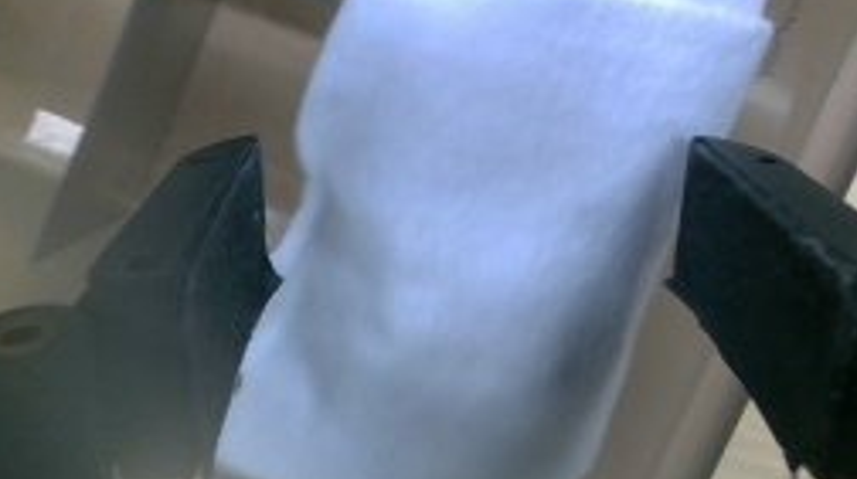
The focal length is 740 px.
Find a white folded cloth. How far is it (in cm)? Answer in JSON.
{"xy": [505, 178], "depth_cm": 10.0}
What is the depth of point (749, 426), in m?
0.198
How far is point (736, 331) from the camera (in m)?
0.085
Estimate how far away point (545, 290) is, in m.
0.102
